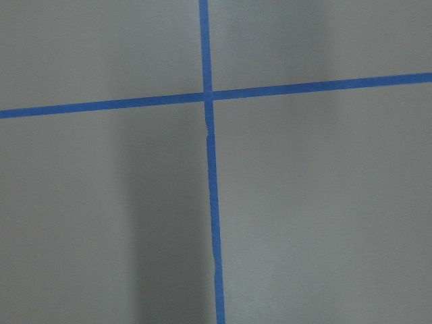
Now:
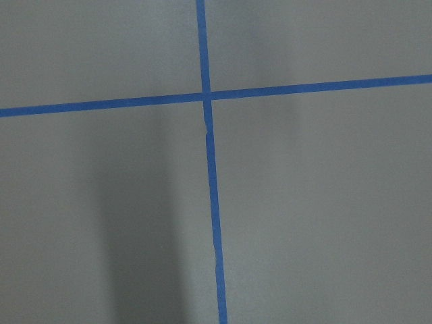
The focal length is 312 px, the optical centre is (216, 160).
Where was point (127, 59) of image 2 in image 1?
[127, 57]
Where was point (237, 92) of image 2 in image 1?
[240, 91]
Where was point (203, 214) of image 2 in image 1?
[202, 219]
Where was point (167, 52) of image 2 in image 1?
[167, 49]
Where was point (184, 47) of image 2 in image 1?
[185, 44]
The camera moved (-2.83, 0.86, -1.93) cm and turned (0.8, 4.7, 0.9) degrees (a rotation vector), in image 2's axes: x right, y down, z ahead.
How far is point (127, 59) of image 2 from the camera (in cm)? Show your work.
Match in image 1: (127, 57)
Lens distortion: small
Corrected for the turn = (127, 57) rotated by (-0.8, -4.7, -0.9) degrees = (97, 61)
Parallax in x = 97 − 127 = -30 px
Pixels from centre = 97 − 216 = -119 px
Depth = (focal length × move right − pixels from centre × move ahead) / parallax = (312 × (-2.83) − (-119) × (-1.93)) / (-30) = (-882.96 − 229.67) / (-30) = -1112.63 / (-30) = 37.1 cm
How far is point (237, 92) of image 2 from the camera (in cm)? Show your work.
Match in image 1: (240, 91)
Lens distortion: small
Corrected for the turn = (240, 91) rotated by (-0.8, -4.7, -0.9) degrees = (213, 96)
Parallax in x = 213 − 237 = -24 px
Pixels from centre = 213 − 216 = -3 px
Depth = (focal length × move right − pixels from centre × move ahead) / parallax = (312 × (-2.83) − (-3) × (-1.93)) / (-24) = (-882.96 − 5.79) / (-24) = -888.75 / (-24) = 37.0 cm
